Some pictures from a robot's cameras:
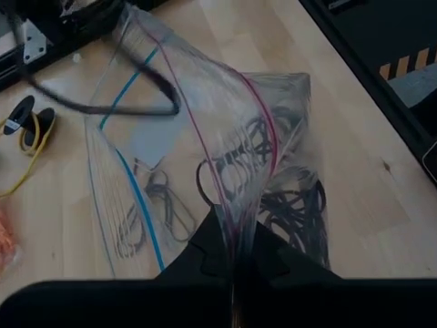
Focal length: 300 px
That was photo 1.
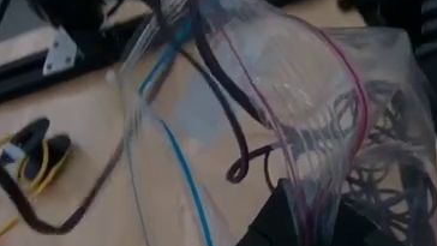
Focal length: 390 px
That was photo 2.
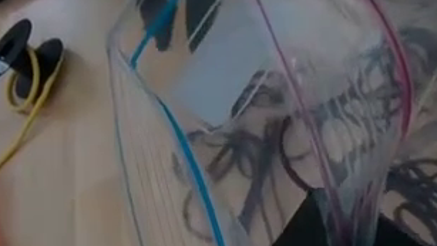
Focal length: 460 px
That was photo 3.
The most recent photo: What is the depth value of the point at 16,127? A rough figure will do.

47 cm

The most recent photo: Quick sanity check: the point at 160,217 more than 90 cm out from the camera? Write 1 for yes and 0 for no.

0

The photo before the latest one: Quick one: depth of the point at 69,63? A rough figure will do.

58 cm

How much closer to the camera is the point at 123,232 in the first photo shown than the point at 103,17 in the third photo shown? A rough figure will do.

17 cm

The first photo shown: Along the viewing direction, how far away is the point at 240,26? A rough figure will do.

40 cm

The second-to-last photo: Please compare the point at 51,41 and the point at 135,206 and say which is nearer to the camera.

the point at 135,206

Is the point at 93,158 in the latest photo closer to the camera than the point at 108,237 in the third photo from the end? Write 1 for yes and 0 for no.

0

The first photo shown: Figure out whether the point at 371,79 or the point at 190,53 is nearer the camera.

the point at 371,79

